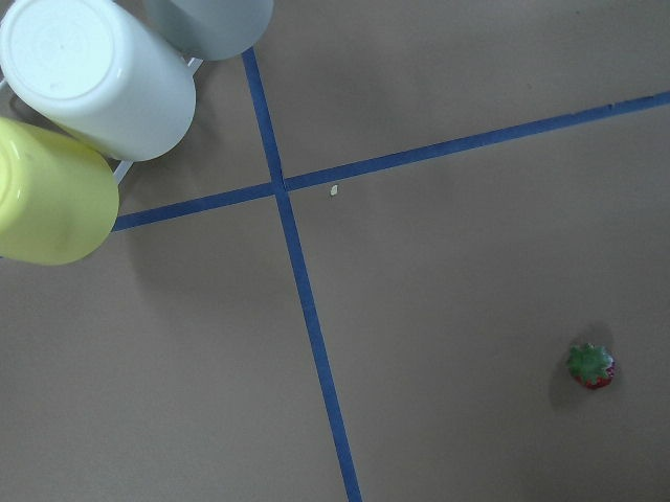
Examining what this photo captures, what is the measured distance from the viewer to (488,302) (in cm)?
37.0

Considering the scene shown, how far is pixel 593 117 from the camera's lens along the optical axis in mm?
378

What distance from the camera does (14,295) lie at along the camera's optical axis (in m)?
0.350

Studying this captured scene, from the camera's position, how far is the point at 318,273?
36.3 centimetres

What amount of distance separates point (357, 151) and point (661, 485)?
349 millimetres

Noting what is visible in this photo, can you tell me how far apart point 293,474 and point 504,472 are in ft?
0.520

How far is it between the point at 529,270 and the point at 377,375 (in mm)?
141

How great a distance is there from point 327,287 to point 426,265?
0.252 ft

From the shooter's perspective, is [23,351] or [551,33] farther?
[551,33]

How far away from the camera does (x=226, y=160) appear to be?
36.1cm

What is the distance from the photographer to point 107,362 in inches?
13.90

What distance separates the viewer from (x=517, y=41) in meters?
0.376

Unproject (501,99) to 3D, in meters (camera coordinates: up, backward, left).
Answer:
(0.119, -0.374, -0.128)

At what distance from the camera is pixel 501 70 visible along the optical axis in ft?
1.229

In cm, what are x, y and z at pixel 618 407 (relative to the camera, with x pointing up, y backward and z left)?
(-11.8, -37.3, -21.7)

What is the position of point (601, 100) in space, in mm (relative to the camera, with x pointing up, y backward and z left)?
(119, -378, -207)

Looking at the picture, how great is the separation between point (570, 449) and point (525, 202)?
192mm

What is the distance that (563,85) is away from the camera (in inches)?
14.84

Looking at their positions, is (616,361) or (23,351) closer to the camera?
(23,351)

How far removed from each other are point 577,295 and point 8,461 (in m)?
0.437
